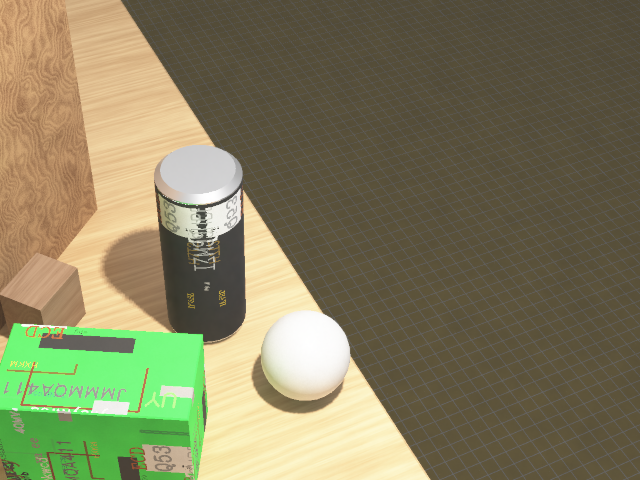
Guess how far the can near column 202, row 240 is from the lens. [cm]
63.5 centimeters
I need to know: is the block near column 44, row 294 nearer the camera than point column 531, row 411 is? Return a boolean.
true
Verify: point column 41, row 133 has smaller depth from the camera than point column 140, row 363. Return a boolean.
false
please estimate depth for the ball near column 305, row 355
[cm]
63.8 centimeters
Who is nearer to the camera, point column 623, row 354 or point column 203, row 432?
point column 203, row 432
What distance is point column 403, row 82 from the camera at in cm?
246.3 centimeters
What's the z-distance of point column 84, row 102 from the camera in cm?
88.8 centimeters
Judging from the image, how far is the can near column 202, row 240 from the block near column 44, row 294 in cm?
11.7 centimeters
